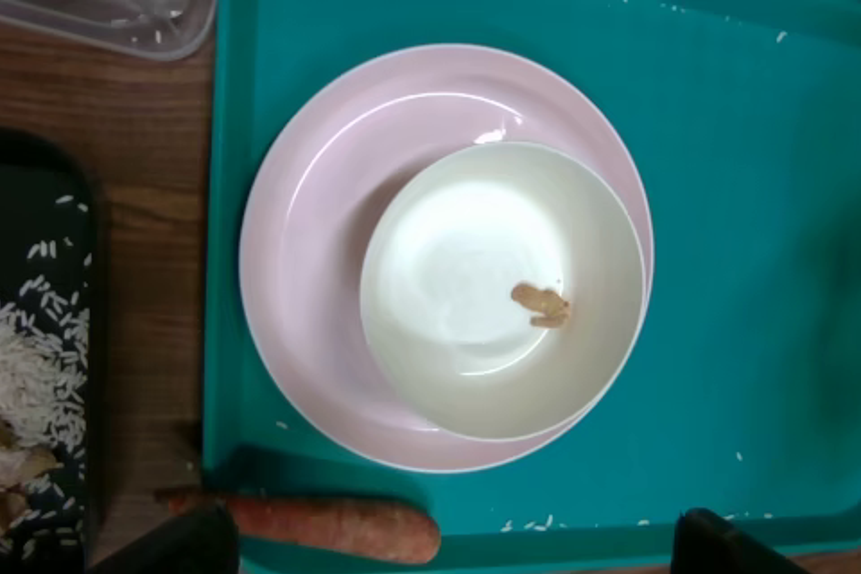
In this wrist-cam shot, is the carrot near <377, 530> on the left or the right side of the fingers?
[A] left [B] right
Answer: A
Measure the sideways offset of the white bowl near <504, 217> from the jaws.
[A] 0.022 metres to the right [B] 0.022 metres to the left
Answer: A
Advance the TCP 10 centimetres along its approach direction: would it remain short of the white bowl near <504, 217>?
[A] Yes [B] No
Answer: A
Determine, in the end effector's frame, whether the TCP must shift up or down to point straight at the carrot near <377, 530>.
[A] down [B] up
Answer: A
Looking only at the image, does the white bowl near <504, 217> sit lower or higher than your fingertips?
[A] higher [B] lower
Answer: A
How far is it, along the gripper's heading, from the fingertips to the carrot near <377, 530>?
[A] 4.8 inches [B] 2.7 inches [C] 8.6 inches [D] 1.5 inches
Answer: A
